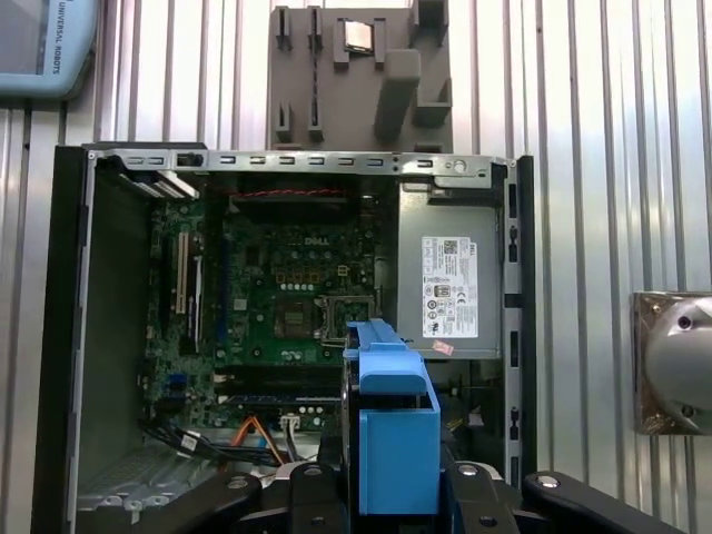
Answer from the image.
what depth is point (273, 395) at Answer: It's 46 cm away.
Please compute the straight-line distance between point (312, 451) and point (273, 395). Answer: I'd say 7 cm.
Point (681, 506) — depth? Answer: About 49 cm.
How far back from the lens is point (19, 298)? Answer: Its depth is about 49 cm.
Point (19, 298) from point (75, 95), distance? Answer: I'd say 24 cm.
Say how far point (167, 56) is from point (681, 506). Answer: 78 cm or so.
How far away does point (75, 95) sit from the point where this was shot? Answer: The camera is 50 cm from point (75, 95).
